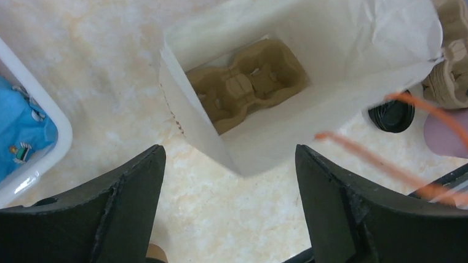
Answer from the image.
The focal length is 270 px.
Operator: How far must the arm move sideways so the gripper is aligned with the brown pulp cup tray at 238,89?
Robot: Right by 1.4 centimeters.
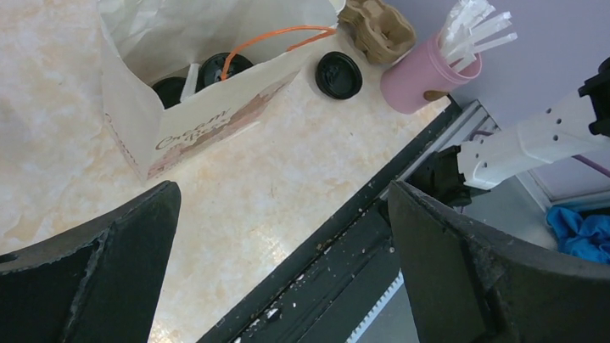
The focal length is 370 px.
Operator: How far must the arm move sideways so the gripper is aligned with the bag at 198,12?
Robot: Left by 9.8 centimeters.
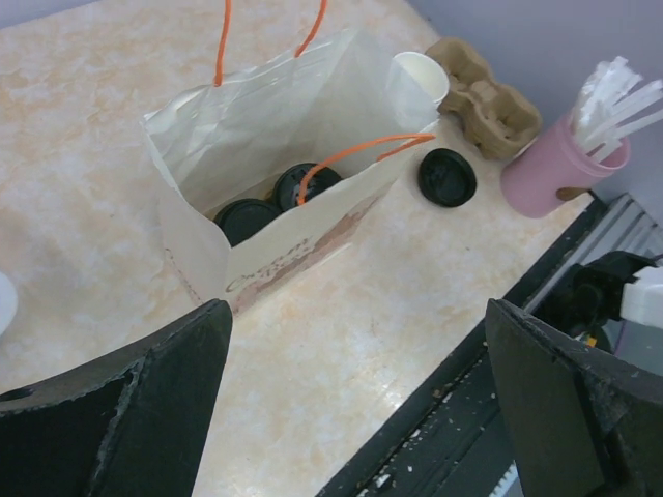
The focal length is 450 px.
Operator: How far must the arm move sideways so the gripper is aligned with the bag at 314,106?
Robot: Left by 4.4 centimeters.
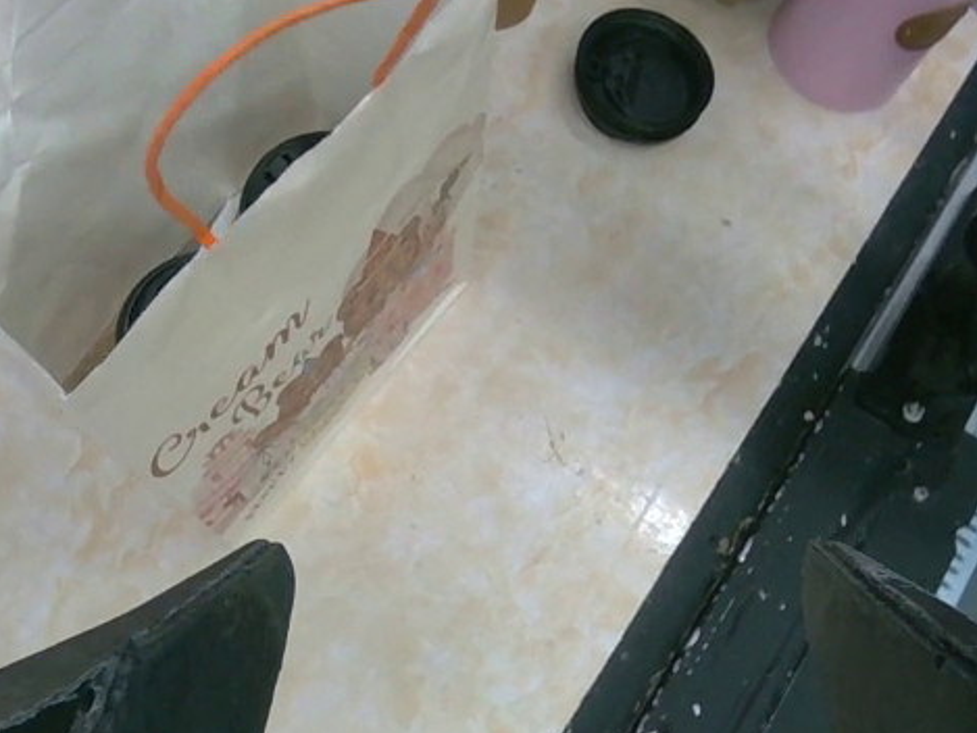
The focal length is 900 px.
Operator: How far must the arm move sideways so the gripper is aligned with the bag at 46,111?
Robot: Left by 18.5 centimeters.
